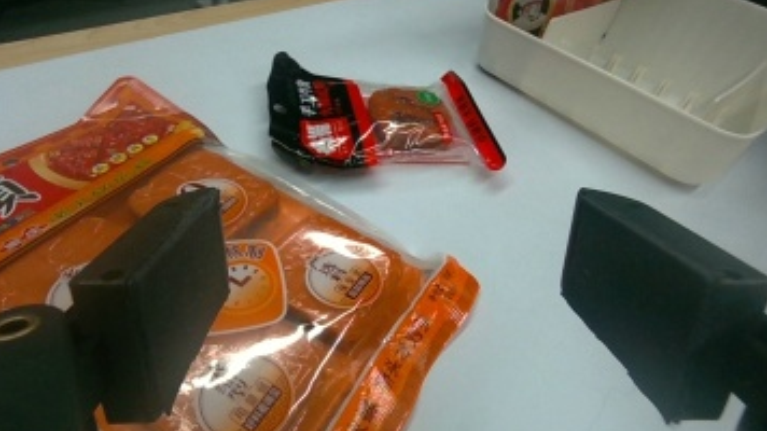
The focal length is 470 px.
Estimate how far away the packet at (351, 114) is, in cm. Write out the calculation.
Real size ≈ 15.1 cm
Endpoints: (269, 105), (490, 130)
Size in pixels = √((490 - 269)² + (130 - 105)²) = 222 px
Distance from the camera = focal length · real size / size in pixels = 470 · 15.1 / 222 = 32.0 cm
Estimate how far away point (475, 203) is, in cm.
29.8
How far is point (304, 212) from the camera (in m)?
0.25
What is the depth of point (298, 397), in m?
0.18
